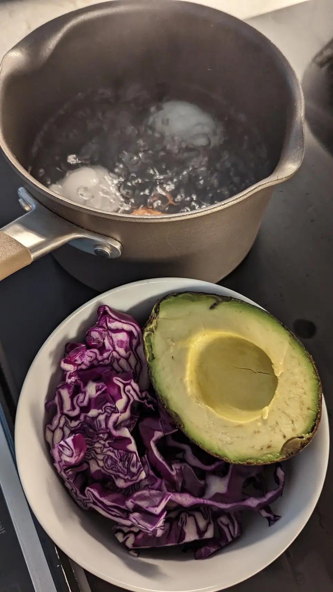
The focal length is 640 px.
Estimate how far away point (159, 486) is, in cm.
33.6
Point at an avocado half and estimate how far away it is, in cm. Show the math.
Position in the image: (232, 378)
Opposite edges: (154, 307), (306, 443)
Apparent size = sqrt((306 - 154)^2 + (443 - 307)^2) = 204 px
True size ≈ 10.7 cm
Depth = focal length * true size / apparent size = 640 * 10.7 / 204 = 33.6 cm
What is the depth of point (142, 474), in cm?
33.5
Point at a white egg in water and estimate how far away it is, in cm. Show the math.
Position in the image: (91, 188)
Opposite edges: (50, 185), (121, 196)
Apparent size = sqrt((121 - 50)^2 + (196 - 185)^2) = 72 px
True size ≈ 4.6 cm
Depth = focal length * true size / apparent size = 640 * 4.6 / 72 = 40.9 cm
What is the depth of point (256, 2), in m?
0.56
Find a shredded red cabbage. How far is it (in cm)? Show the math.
Position in the image: (143, 452)
Opposite edges: (63, 359), (223, 546)
Apparent size = sqrt((223 - 63)^2 + (546 - 359)^2) = 246 px
True size ≈ 13.1 cm
Depth = focal length * true size / apparent size = 640 * 13.1 / 246 = 34.1 cm
